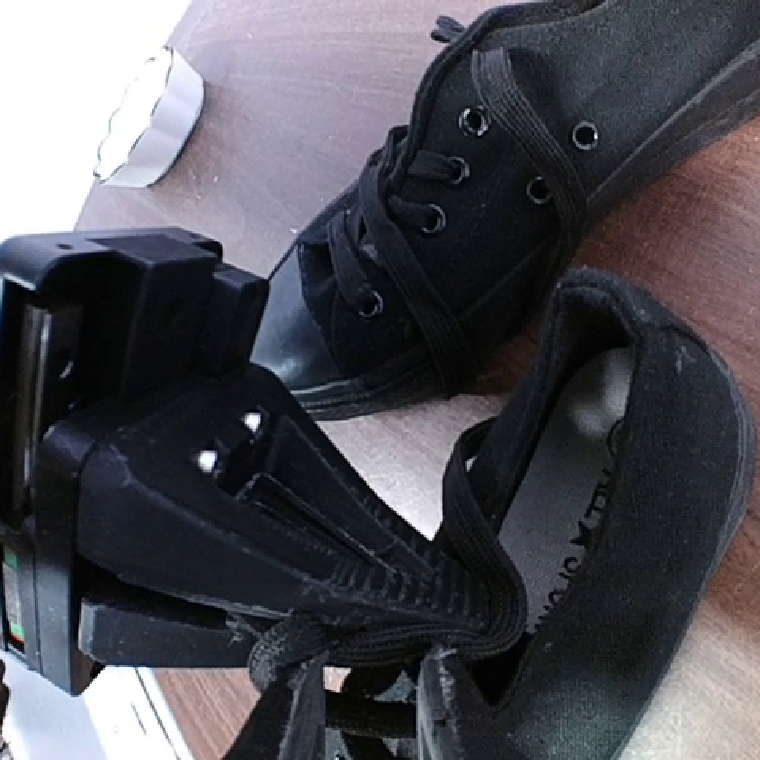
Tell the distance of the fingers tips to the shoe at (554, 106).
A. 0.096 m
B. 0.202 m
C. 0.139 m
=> C
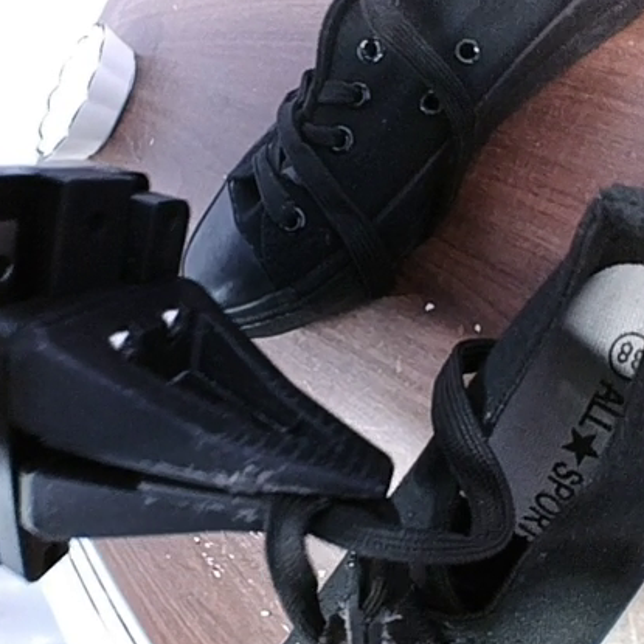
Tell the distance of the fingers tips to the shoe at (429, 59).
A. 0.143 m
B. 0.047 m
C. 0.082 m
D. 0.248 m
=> A
